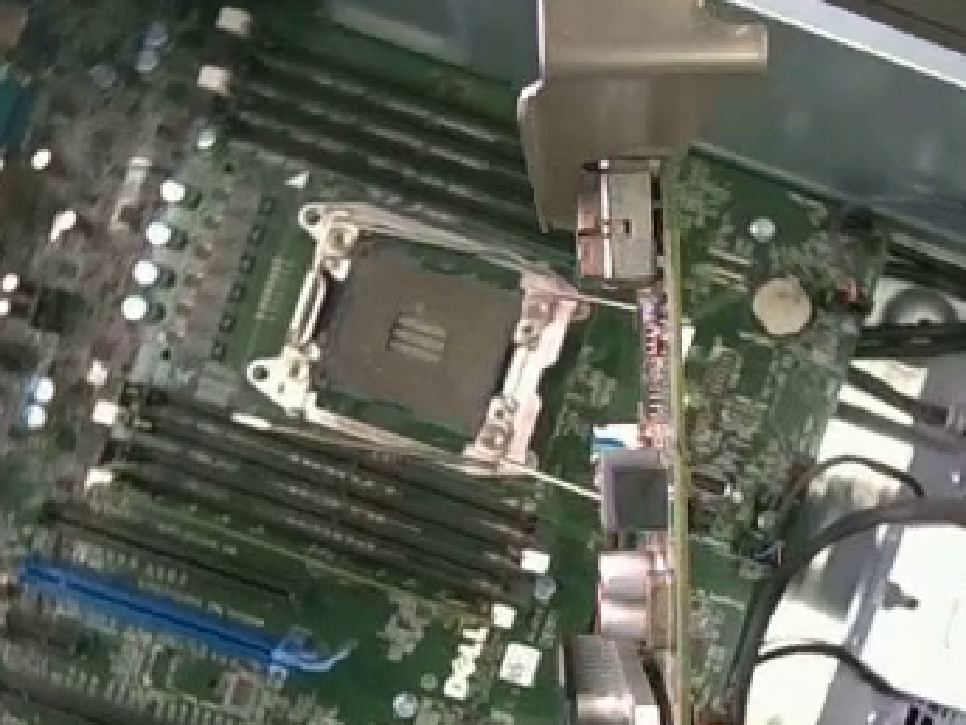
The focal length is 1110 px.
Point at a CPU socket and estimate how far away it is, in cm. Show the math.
Pixel: (414, 352)
Edge pixels: (297, 298), (540, 379)
Size in the image = √((540 - 297)² + (379 - 298)²) = 256 px
Real size ≈ 8.6 cm
Distance from the camera = focal length · real size / size in the image = 1110 · 8.6 / 256 = 37.3 cm
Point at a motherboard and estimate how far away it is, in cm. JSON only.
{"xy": [262, 380], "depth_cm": 37.5}
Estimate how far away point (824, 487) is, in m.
0.391
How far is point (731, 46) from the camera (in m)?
0.130
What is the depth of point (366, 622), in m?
0.380
